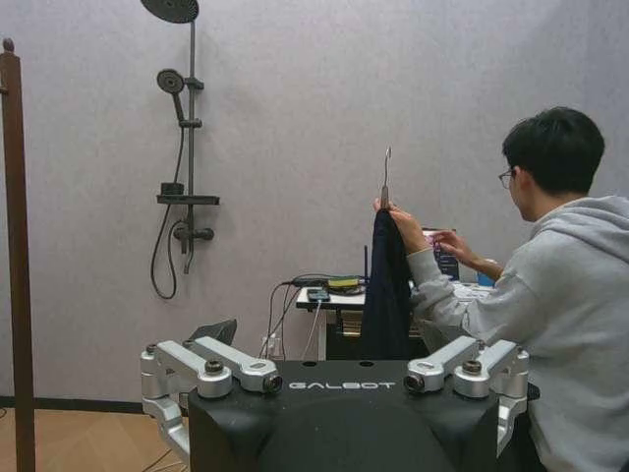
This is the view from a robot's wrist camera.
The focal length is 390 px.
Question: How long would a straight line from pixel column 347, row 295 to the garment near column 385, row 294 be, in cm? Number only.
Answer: 63

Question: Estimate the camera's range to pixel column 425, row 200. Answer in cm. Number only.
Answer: 182

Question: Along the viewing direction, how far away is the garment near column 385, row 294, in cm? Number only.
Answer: 83

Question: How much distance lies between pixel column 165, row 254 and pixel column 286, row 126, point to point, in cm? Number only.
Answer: 87

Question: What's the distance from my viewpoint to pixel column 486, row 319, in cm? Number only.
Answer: 80

